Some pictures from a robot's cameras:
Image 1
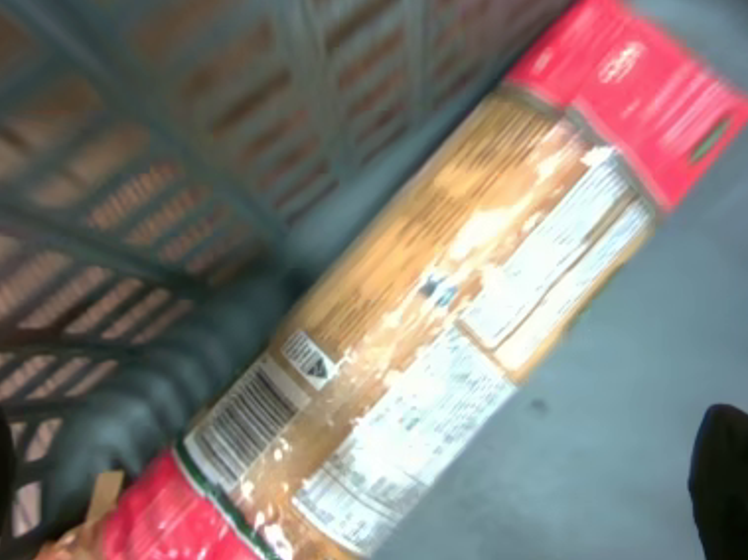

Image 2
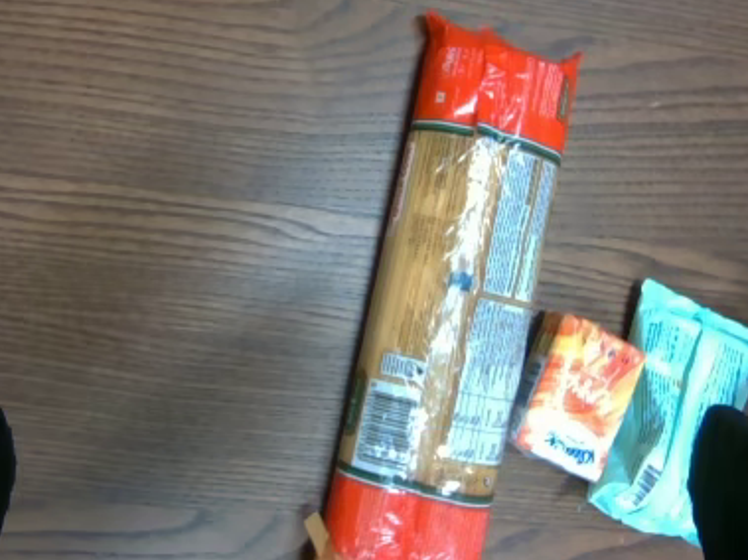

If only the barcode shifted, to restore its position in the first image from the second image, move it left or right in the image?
left
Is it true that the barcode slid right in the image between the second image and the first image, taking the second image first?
no
